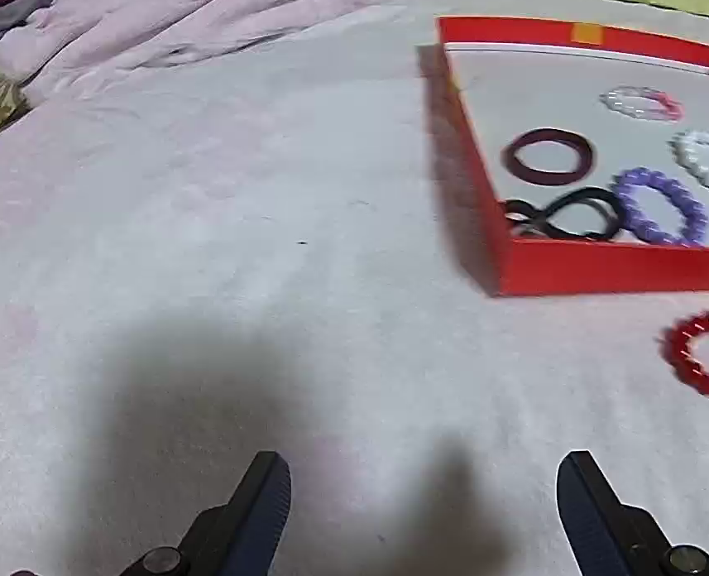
camera range to the spot at <159, 287> - 229 mm.
depth of the spot at <517, 495> - 152 mm.
depth reading for the spot at <582, 74> - 326 mm.
the spot at <134, 195> z-depth - 280 mm.
